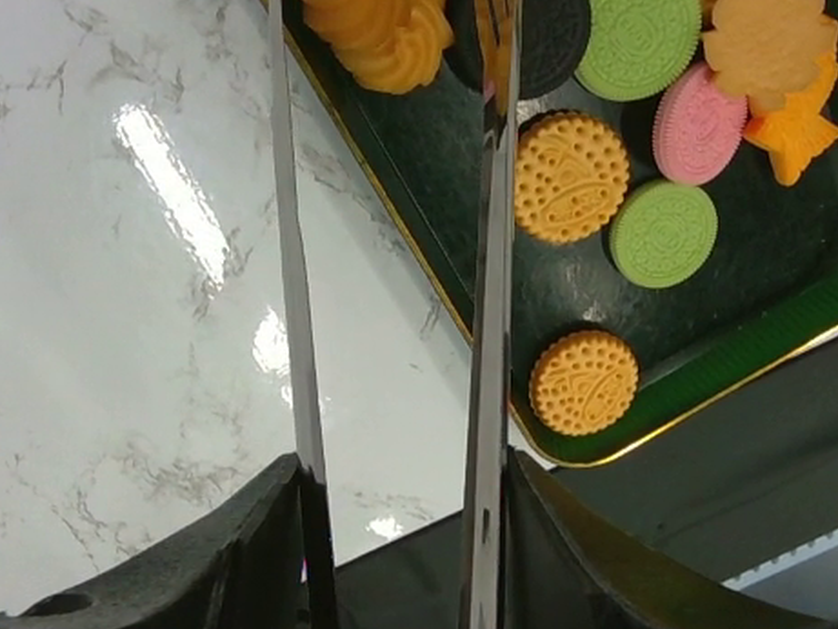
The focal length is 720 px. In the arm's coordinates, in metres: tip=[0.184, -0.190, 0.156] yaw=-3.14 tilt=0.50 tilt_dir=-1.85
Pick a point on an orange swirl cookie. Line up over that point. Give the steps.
Orange swirl cookie: pixel (371, 6)
Where the gripper would land: (348, 275)
Offset right in the picture ≈ 0.008 m
Offset up in the picture ≈ 0.094 m
Picture right, in the arm's axes = (cos(yaw), sin(yaw)) = (cos(-3.14), sin(-3.14)) = (-1.000, -0.002)
Picture up, in the arm's axes = (-sin(yaw), cos(yaw)) = (0.002, -1.000)
Move = offset right * picture right + offset up * picture up = 0.008 * (-1.000, -0.002) + 0.094 * (0.002, -1.000) = (-0.008, -0.094) m
Target = tip + move = (0.184, -0.190) + (-0.008, -0.094) = (0.176, -0.284) m
Distance to move = sqrt((-0.008)^2 + (-0.094)^2) = 0.094 m
Lined up before the move (within 0.02 m)? 0.094 >= 0.02, so no
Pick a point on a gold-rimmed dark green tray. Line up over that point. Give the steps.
Gold-rimmed dark green tray: pixel (771, 251)
Where the gripper would land: (348, 275)
Offset right in the picture ≈ 0.183 m
Offset up in the picture ≈ 0.003 m
Picture right, in the arm's axes = (cos(yaw), sin(yaw)) = (cos(-3.14), sin(-3.14)) = (-1.000, -0.002)
Picture up, in the arm's axes = (-sin(yaw), cos(yaw)) = (0.002, -1.000)
Move = offset right * picture right + offset up * picture up = 0.183 * (-1.000, -0.002) + 0.003 * (0.002, -1.000) = (-0.183, -0.003) m
Target = tip + move = (0.184, -0.190) + (-0.183, -0.003) = (0.001, -0.193) m
Distance to move = sqrt((-0.183)^2 + (-0.003)^2) = 0.183 m
Lined up before the move (within 0.02 m)? 0.183 >= 0.02, so no
